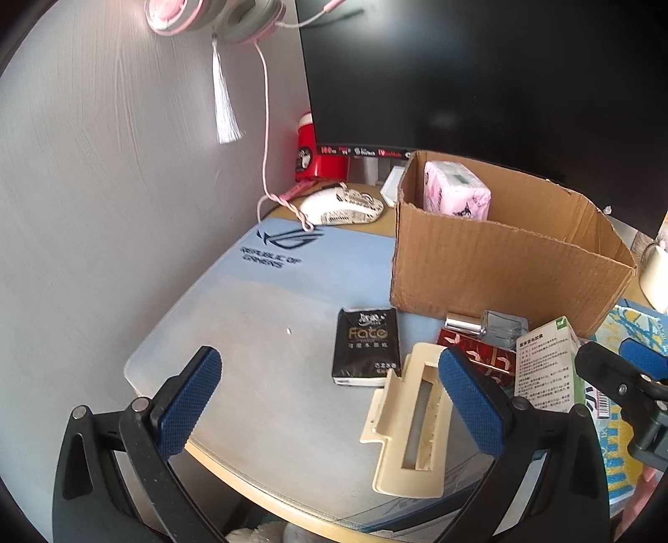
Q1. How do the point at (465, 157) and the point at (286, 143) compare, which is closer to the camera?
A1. the point at (465, 157)

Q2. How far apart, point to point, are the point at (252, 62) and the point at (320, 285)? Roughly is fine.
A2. 36 cm

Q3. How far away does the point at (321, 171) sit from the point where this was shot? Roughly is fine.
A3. 43 cm

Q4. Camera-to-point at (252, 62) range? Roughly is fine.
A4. 28 cm

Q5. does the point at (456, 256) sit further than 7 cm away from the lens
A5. yes

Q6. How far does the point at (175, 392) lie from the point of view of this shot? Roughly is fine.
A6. 7 cm

